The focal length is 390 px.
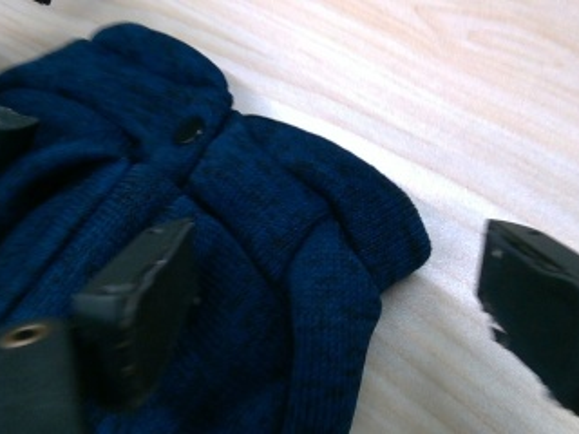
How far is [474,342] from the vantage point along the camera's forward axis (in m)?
0.117

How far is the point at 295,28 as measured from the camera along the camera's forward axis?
17.4 cm

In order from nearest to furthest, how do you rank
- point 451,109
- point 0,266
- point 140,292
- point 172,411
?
point 140,292 < point 172,411 < point 0,266 < point 451,109

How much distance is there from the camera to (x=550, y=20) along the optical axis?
15.5cm

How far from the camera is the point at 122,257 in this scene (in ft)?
0.243

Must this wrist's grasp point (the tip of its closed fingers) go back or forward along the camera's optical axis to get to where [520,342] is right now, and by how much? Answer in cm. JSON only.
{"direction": "back", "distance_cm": 3.3}

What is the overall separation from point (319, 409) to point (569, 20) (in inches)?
6.89

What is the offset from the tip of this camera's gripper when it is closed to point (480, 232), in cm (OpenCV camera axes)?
(5.1, -0.1, 1.6)

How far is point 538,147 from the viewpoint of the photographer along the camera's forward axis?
136 millimetres

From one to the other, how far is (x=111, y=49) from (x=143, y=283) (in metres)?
0.119

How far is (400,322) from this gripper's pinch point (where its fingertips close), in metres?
0.036

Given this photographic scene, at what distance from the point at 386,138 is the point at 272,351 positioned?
0.090m

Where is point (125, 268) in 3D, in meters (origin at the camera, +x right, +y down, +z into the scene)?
(-0.029, 0.009, 0.070)

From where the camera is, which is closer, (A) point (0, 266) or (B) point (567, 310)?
(B) point (567, 310)

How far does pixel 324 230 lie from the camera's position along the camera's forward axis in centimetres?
10.0

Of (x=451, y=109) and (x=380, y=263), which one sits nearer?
(x=380, y=263)

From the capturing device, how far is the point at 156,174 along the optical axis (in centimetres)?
11.0

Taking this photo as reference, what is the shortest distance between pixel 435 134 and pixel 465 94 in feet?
0.071

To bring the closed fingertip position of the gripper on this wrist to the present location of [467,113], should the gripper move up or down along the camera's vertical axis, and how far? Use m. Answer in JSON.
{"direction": "up", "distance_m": 0.046}

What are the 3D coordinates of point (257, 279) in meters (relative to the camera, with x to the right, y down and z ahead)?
(-0.008, 0.016, 0.099)

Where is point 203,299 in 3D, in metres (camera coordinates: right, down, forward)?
(-0.021, 0.020, 0.097)

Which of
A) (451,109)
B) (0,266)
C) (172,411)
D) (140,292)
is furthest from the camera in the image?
(451,109)

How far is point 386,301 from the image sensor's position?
0.411ft

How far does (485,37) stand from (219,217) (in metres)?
0.133

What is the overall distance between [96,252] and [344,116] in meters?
0.100

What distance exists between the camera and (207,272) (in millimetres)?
99

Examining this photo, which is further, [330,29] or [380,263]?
[330,29]
